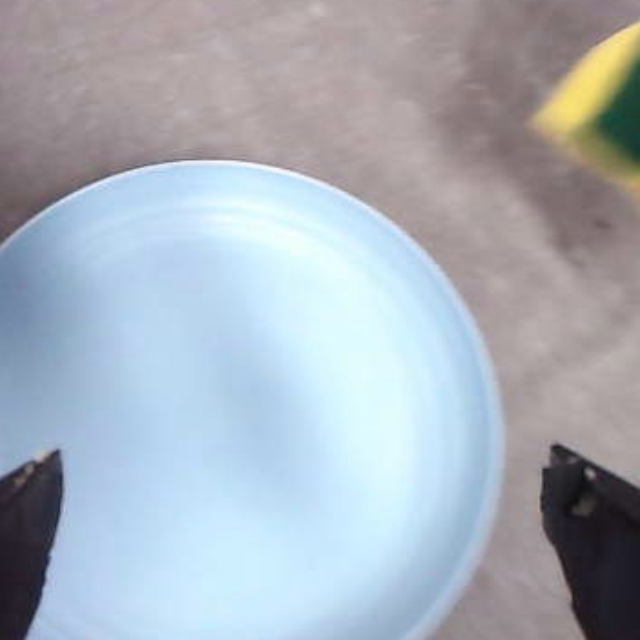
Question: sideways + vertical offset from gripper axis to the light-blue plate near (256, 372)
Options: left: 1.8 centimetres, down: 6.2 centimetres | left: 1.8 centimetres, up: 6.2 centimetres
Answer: left: 1.8 centimetres, down: 6.2 centimetres

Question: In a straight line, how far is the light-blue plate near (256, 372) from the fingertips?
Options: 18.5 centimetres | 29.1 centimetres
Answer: 18.5 centimetres

